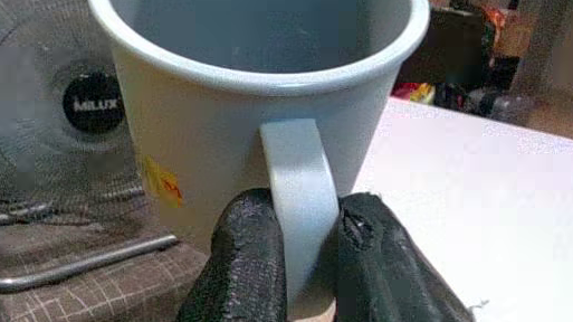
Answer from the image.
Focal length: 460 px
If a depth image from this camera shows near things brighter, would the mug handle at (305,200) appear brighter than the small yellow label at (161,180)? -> Yes.
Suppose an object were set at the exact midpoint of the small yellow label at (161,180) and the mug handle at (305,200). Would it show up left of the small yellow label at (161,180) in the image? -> No.
